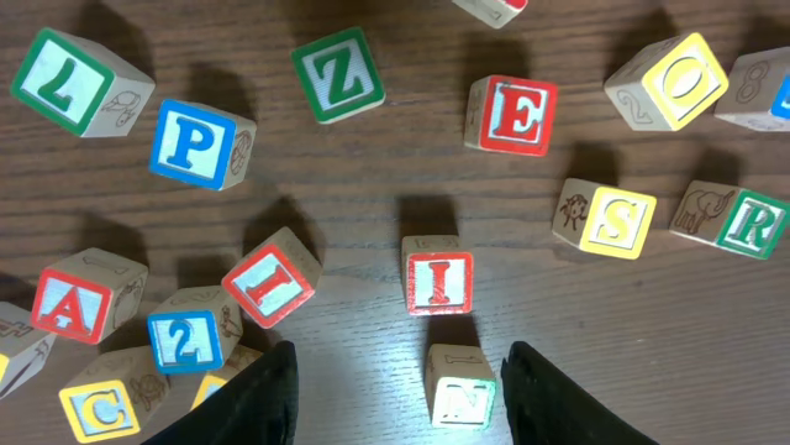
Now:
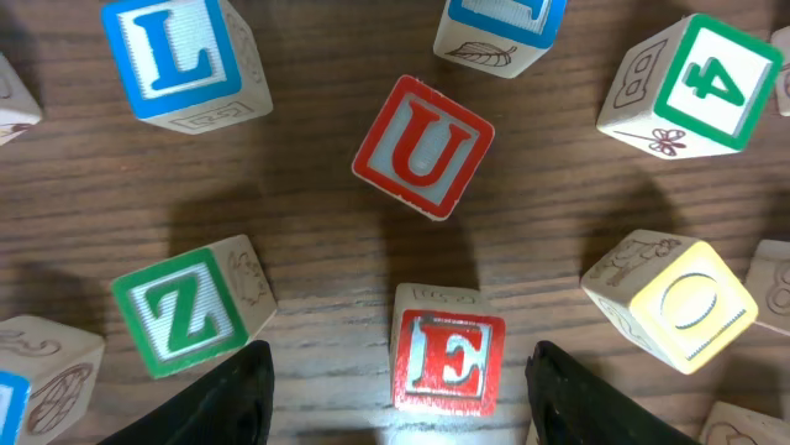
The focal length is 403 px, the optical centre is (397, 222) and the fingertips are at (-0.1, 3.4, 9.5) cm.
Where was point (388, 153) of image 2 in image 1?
out of view
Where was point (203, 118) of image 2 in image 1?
out of view
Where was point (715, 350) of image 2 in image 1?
[697, 113]
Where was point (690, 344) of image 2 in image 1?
[680, 110]
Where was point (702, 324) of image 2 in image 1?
[690, 95]
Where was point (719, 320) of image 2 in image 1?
[702, 92]
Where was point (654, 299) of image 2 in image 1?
[659, 76]
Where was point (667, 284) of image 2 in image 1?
[668, 65]
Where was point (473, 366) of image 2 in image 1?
[533, 121]
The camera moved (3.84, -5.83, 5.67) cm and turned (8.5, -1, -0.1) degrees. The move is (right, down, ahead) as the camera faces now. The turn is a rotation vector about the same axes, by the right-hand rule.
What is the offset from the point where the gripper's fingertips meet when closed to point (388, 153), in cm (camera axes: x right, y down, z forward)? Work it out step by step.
In image 1: out of view, so can't triangulate
Depth by eye ≈ 10.7 cm
Right of the camera = (x − centre x) × depth / focal length = (388 − 397) × 10.7 / 403 = -0.2 cm
Down from the camera = (y − centre y) × depth / focal length = (153 − 222) × 10.7 / 403 = -1.8 cm
From the fingertips = (right, down, depth) − fingertips = (-0.2, -1.8, 10.7) − (-0.1, 3.4, 9.5) = (-0.1, -5.2, 1.2) cm
If I closed now, would that point be between the fingertips? no
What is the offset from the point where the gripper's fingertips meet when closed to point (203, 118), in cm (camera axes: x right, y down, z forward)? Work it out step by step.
In image 1: out of view, so can't triangulate
Depth by eye ≈ 11.7 cm
Right of the camera = (x − centre x) × depth / focal length = (203 − 397) × 11.7 / 403 = -5.6 cm
Down from the camera = (y − centre y) × depth / focal length = (118 − 222) × 11.7 / 403 = -3.0 cm
From the fingertips = (right, down, depth) − fingertips = (-5.6, -3.0, 11.7) − (-0.1, 3.4, 9.5) = (-5.5, -6.4, 2.2) cm
If I closed now, would that point be between the fingertips? no
